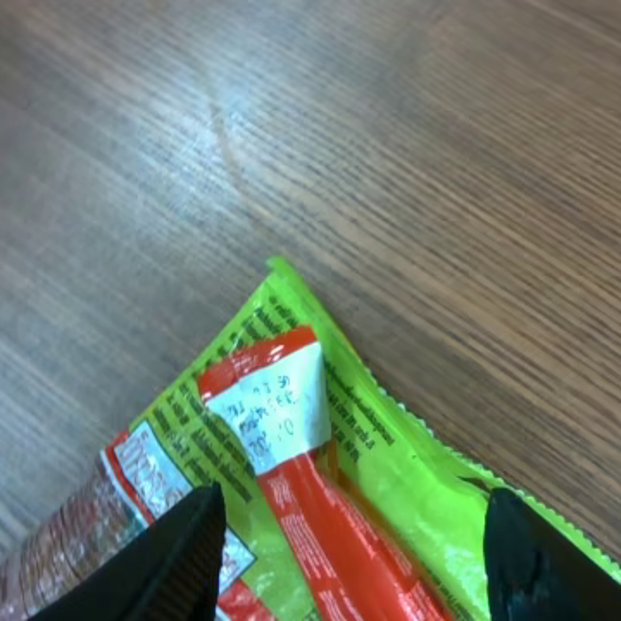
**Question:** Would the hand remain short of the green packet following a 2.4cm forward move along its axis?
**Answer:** Yep

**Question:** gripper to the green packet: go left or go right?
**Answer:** Left

